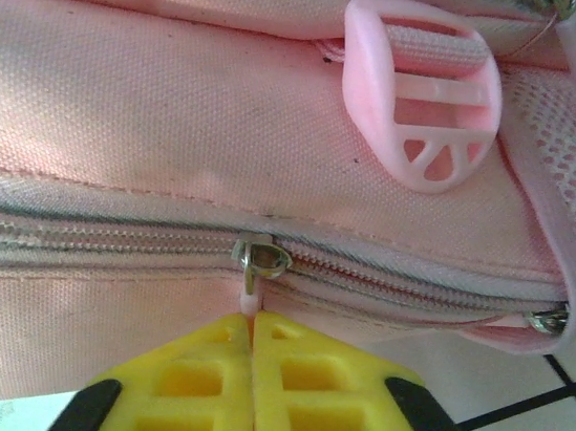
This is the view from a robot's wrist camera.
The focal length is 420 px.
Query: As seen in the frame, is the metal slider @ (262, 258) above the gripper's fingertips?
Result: Yes.
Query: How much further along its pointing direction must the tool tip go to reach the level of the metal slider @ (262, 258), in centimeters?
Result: Still 0.7 cm.
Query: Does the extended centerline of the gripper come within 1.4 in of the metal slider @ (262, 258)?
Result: yes
